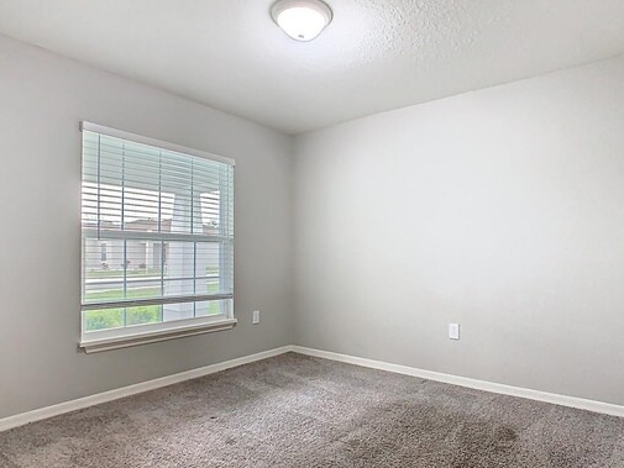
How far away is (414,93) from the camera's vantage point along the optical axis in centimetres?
339

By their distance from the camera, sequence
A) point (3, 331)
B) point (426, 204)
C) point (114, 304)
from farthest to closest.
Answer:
point (426, 204) → point (114, 304) → point (3, 331)

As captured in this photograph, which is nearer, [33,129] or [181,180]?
[33,129]

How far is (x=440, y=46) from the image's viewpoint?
8.68 feet

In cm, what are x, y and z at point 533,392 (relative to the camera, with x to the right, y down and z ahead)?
(157, 113, 291)

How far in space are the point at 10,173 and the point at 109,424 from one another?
159 cm

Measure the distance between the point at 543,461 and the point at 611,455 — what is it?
15.1 inches

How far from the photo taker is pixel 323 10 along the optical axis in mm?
2242

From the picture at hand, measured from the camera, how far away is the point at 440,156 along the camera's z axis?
11.4ft

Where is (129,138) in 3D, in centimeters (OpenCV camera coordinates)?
(-131, -68, 313)

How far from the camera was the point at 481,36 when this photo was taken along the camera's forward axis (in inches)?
99.1

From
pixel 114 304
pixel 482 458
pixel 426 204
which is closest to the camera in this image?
pixel 482 458

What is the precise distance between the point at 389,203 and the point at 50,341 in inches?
108

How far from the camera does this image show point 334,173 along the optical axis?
4.19m

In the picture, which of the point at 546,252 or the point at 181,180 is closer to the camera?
the point at 546,252

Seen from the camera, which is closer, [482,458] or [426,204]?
[482,458]

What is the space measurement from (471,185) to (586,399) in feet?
5.53

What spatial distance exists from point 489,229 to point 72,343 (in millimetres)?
3045

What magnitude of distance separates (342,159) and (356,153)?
0.53 feet

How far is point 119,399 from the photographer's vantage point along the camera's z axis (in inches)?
115

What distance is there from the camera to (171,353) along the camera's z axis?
3.33 metres

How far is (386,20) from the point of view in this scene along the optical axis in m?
2.37

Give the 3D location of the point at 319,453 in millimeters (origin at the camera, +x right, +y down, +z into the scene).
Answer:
(39, 1117, 2093)
